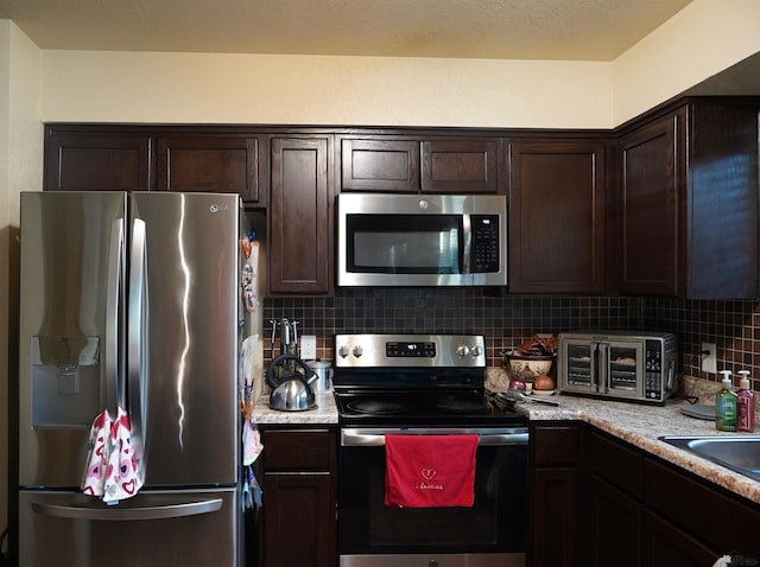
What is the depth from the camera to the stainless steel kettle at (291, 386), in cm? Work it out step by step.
Edges: (291, 353), (291, 411)
True size parallel to the image plane ≈ 24.0 cm
Size in the image = 411 − 353 = 58 px
Focal length ≈ 540 px
Depth = focal length × true size ÷ size in the image = 540 × 24.0 ÷ 58 = 223.4 cm
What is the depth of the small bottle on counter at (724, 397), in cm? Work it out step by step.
Edges: (725, 369), (727, 431)
True size parallel to the image plane ≈ 21.3 cm
Size in the image = √((727 − 725)² + (431 − 369)²) = 62 px
Depth = focal length × true size ÷ size in the image = 540 × 21.3 ÷ 62 = 185.5 cm
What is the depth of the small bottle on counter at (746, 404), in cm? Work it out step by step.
Edges: (745, 369), (746, 432)
True size parallel to the image plane ≈ 21.4 cm
Size in the image = √((746 − 745)² + (432 − 369)²) = 63 px
Depth = focal length × true size ÷ size in the image = 540 × 21.4 ÷ 63 = 183.4 cm
